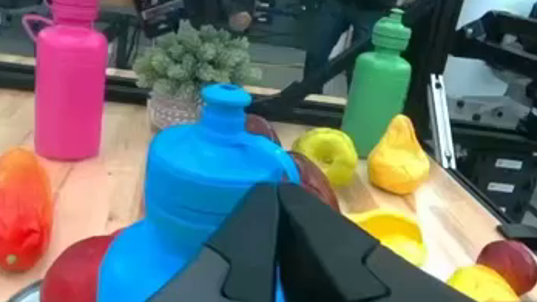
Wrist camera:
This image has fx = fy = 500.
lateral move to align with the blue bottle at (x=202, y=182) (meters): left: 0.02
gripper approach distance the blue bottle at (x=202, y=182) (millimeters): 14
